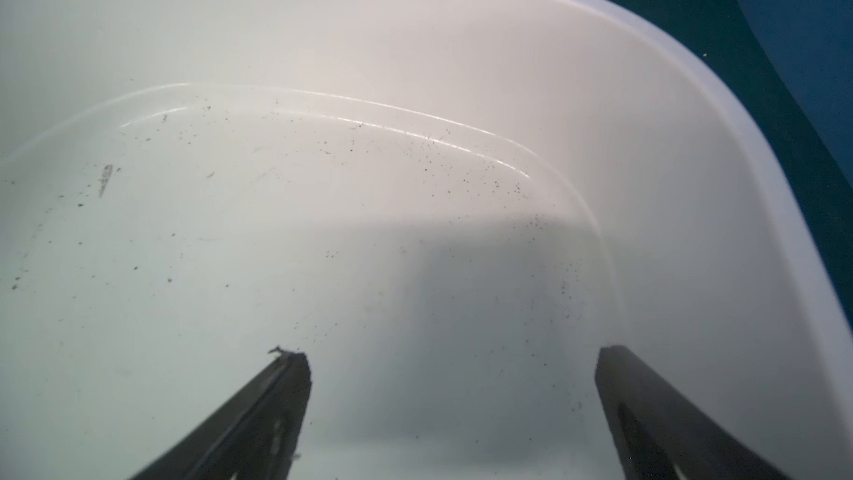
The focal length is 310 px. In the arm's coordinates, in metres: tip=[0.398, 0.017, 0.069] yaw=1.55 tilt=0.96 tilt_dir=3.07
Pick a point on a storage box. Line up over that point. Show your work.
Storage box: pixel (436, 50)
Where the gripper would land: (439, 381)
Gap right in the image ≈ -0.007 m
Gap up in the image ≈ 0.122 m
Image right, in the arm's axes = (cos(yaw), sin(yaw)) = (cos(1.55), sin(1.55)) = (0.021, 1.000)
Image up, in the arm's axes = (-sin(yaw), cos(yaw)) = (-1.000, 0.021)
Move = gap right × image right + gap up × image up = -0.007 × (0.021, 1.000) + 0.122 × (-1.000, 0.021) = (-0.122, -0.004) m
Goal = tip + move = (0.398, 0.017) + (-0.122, -0.004) = (0.276, 0.013) m
Distance to move = √((-0.122)² + (-0.004)²) = 0.122 m
Lined up before moving (within 0.02 m)? 0.122 ≥ 0.02, so no
